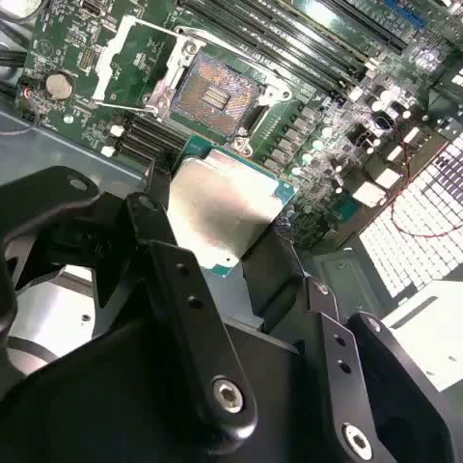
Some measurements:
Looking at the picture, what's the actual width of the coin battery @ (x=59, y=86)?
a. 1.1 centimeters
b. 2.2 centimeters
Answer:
b.
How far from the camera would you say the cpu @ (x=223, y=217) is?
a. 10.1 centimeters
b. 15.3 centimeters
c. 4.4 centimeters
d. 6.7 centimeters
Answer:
b.
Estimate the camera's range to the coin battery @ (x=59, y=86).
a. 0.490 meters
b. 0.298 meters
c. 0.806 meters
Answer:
b.
